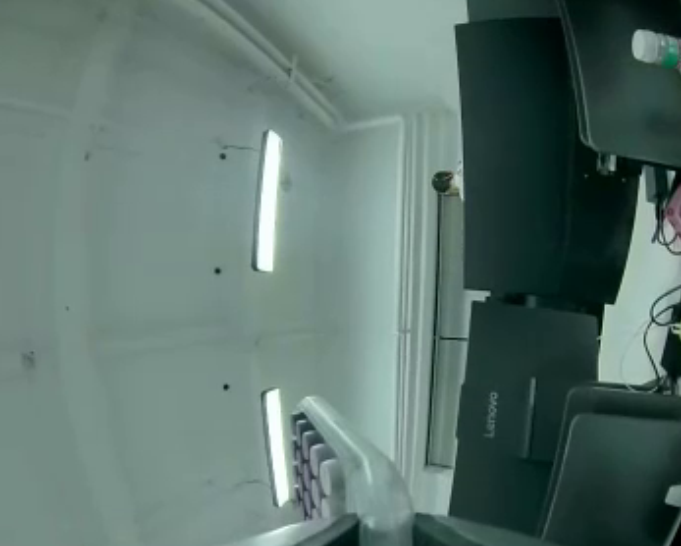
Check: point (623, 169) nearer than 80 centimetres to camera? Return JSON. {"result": true}
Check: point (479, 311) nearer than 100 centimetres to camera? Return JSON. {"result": true}
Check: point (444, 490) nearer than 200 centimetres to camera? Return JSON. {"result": false}
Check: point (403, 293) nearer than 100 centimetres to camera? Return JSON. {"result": false}
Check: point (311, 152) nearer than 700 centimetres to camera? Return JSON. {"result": true}
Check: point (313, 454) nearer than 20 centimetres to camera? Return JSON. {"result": true}
